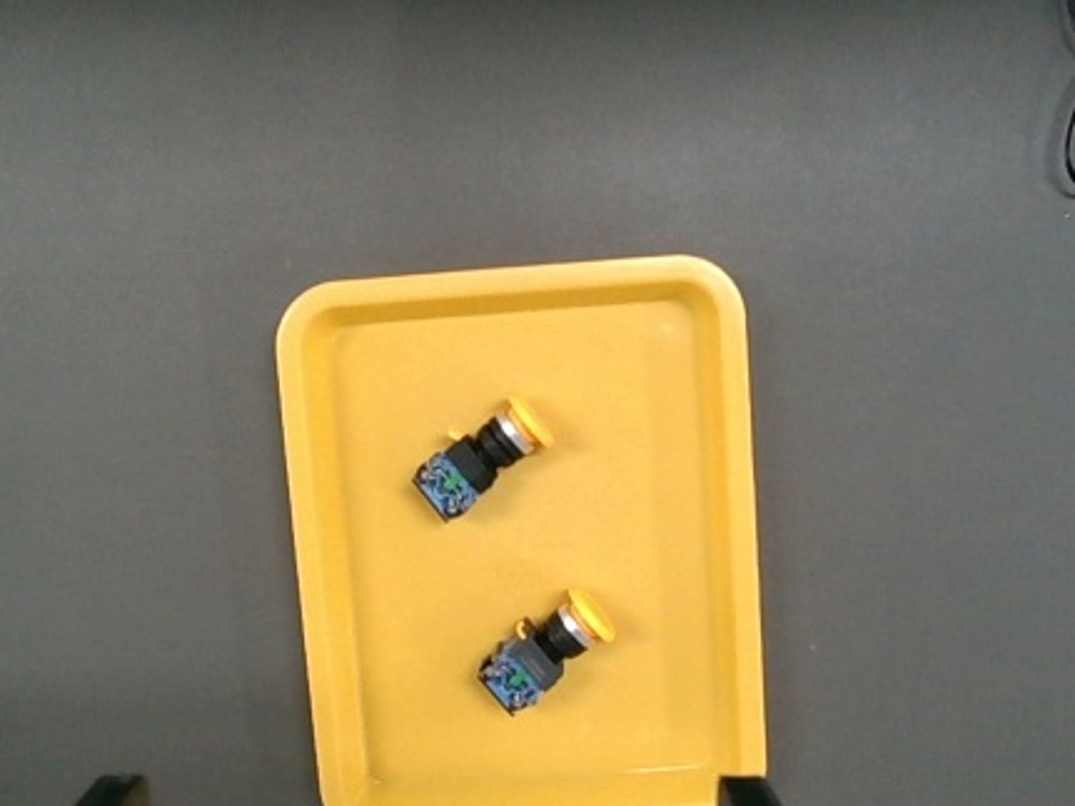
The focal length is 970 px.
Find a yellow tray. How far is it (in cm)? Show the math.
Position in the image: (624, 353)
Opposite edges: (300, 569), (753, 535)
Size in the image = sqrt((753 - 300)^2 + (569 - 535)^2) = 454 px
Physical size: about 26.4 cm
Distance = focal length * physical size / size in the image = 970 * 26.4 / 454 = 56.4 cm
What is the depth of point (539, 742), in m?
0.60
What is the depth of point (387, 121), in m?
0.56
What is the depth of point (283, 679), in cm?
60.2
